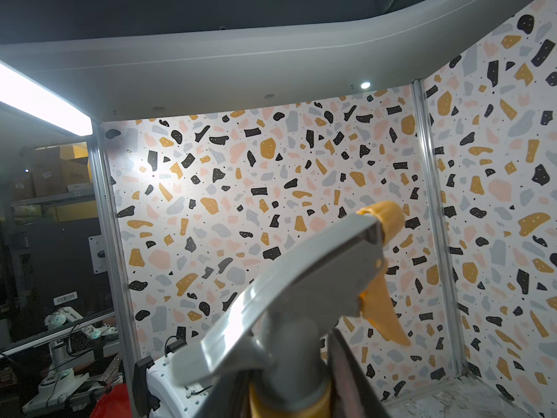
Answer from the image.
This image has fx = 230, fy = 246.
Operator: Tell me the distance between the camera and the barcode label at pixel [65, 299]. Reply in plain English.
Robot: Around 28.9 in.
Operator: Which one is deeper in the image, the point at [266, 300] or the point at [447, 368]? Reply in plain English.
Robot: I'd go with the point at [447, 368].
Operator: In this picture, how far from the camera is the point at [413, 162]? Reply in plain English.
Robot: Its depth is about 31.5 in.
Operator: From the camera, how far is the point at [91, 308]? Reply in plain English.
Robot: 30.2 in from the camera.
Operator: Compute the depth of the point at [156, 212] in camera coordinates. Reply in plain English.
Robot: It's about 28.5 in away.
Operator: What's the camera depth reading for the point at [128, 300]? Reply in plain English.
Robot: Depth: 27.4 in.
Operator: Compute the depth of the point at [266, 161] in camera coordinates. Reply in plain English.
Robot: Estimated at 30.5 in.
